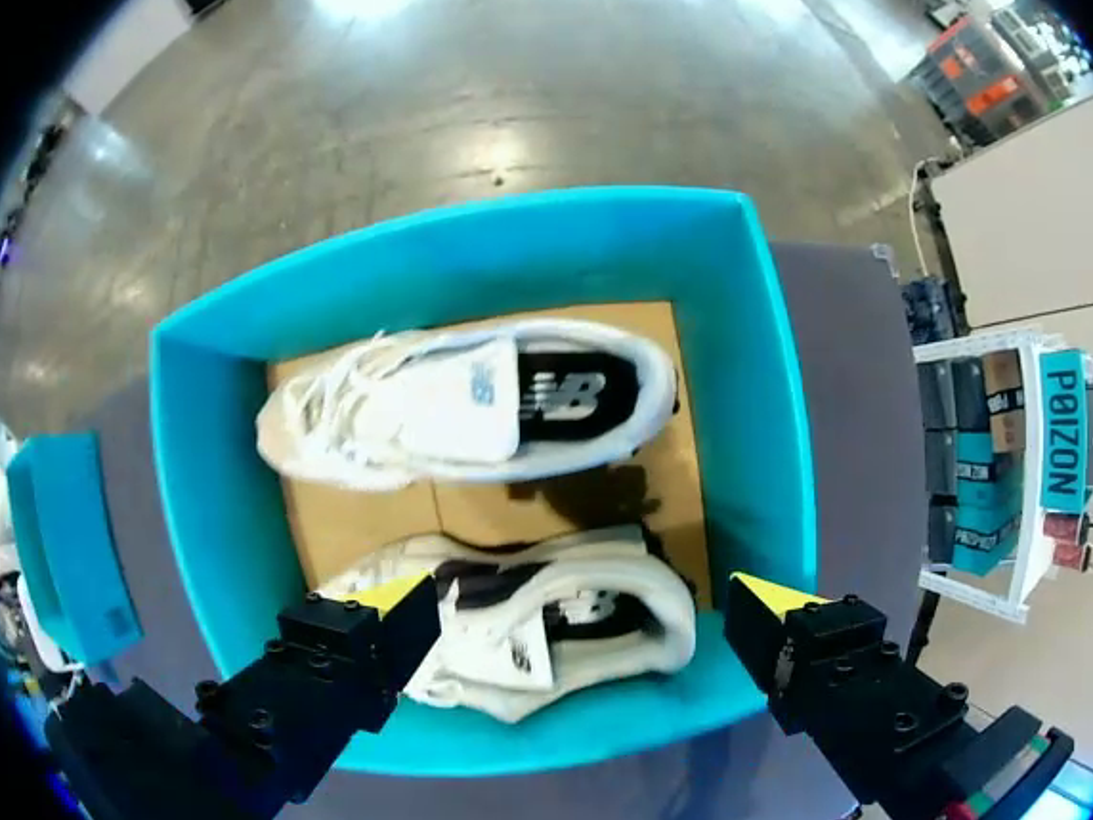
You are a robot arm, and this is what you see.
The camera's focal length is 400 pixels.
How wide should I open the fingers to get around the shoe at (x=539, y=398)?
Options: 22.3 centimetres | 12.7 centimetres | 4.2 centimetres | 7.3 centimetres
7.3 centimetres
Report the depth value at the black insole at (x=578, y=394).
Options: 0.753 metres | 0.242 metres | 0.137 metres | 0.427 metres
0.242 metres
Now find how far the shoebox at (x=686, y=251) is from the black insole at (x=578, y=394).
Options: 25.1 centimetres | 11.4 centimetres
11.4 centimetres
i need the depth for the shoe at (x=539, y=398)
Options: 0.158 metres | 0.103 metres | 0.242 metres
0.242 metres
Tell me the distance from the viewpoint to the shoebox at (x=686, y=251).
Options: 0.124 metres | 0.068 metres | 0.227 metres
0.227 metres
